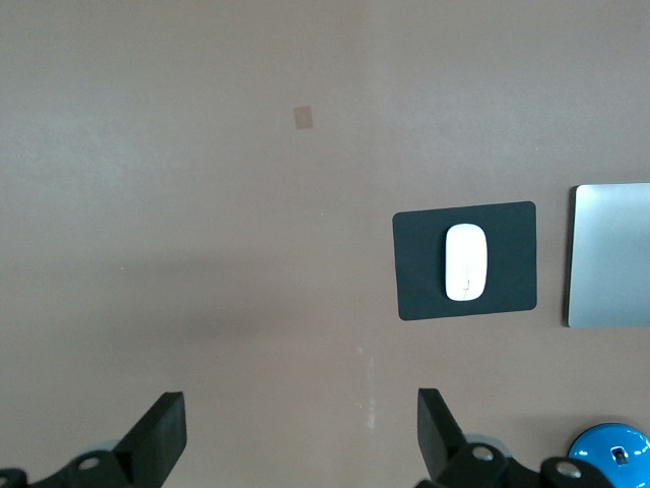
- Am I to the right of the mouse at (x=465, y=248), meaning I should slide left? Write 1 for yes and 0 for no.
- 0
- Vertical misalignment, gripper frame, to the mouse at (x=465, y=248): how much and which way?
- up: 27 mm
- Find the depth of the mouse at (x=465, y=248).
- 556 mm
